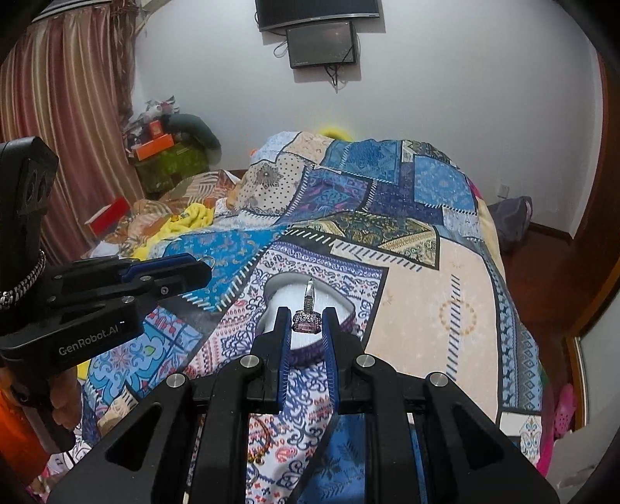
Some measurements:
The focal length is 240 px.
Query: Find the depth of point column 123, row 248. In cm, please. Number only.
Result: 73.3
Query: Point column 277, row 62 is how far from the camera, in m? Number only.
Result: 1.147
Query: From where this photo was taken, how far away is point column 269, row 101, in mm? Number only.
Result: 1350
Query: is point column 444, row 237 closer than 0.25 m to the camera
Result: No.
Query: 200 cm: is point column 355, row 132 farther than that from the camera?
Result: No.
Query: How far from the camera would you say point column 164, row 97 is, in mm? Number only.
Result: 1478
